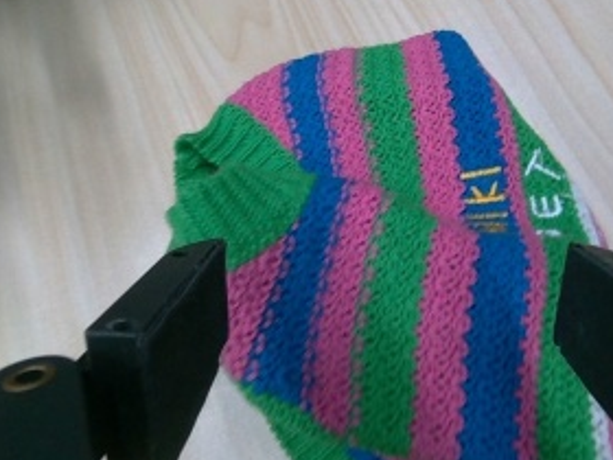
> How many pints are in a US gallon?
Eight pints
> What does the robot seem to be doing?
It seems to be reaching in to grasp or handle a piece of knitted fabric.
> Please determine how far apart the spot at (149, 211) and the garment at (408, 299) are.
About 0.117m, straight-line.
> Tell me whether the garment at (408, 299) is closer to the camera than the spot at (246, 180).
Yes
> For the log: distance between the spot at (515, 141) and the spot at (290, 397)?
roughly 0.116m
> what is distance of the spot at (515, 141) to the camera
Roughly 0.162m from the viewpoint.
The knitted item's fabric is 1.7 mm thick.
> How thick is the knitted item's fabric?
The fabric is 1.7 mm thick.
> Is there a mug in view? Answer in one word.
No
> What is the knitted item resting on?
It is lying on a pale wood-grain surface.
